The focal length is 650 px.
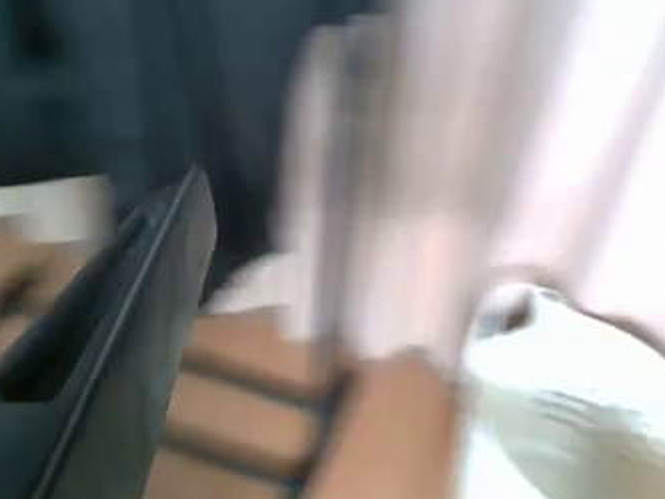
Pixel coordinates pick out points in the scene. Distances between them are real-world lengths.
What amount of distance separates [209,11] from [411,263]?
0.72 m

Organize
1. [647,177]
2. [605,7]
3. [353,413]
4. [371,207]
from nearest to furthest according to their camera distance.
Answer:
[605,7], [647,177], [371,207], [353,413]

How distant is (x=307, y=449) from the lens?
1.22m

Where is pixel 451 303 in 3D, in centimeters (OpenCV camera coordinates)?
(23.2, 10.3, 121.0)

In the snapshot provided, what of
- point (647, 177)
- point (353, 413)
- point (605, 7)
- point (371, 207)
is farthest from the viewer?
point (353, 413)

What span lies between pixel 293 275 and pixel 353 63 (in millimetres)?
484

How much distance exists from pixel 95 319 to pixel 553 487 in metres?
1.27

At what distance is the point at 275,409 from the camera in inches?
50.36

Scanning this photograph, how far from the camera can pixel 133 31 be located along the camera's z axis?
620 mm

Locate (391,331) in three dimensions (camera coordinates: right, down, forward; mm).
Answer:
(135, 179, 1398)

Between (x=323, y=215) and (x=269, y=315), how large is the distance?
11.44 inches

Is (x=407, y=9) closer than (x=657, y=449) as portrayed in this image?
Yes

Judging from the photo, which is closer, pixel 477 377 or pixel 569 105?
pixel 569 105

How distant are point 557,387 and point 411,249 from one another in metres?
0.39

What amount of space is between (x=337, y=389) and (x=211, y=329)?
30.2cm

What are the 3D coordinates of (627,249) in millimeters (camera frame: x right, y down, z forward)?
(498, 1, 1025)

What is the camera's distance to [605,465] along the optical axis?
1167 mm

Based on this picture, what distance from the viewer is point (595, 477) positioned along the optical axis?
1.19 metres

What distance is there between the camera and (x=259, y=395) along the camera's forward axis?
1.30 m

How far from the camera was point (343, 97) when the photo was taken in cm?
104.2

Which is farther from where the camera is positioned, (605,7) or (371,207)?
(371,207)

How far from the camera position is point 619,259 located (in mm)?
1045

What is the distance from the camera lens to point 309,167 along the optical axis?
1.14 m
